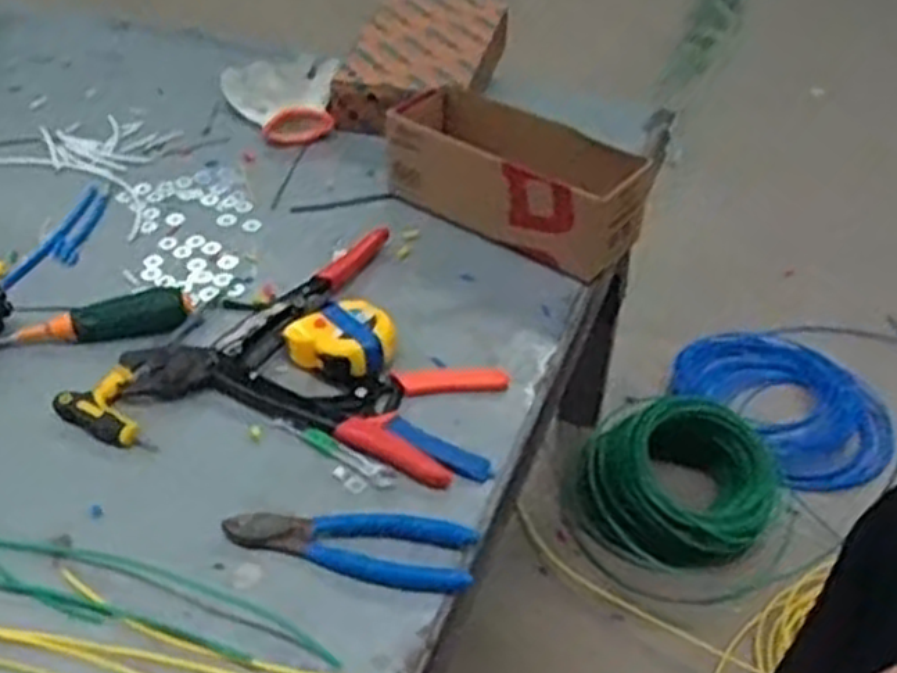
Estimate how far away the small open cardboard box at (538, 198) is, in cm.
90.2
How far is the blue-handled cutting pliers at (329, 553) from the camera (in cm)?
66.0
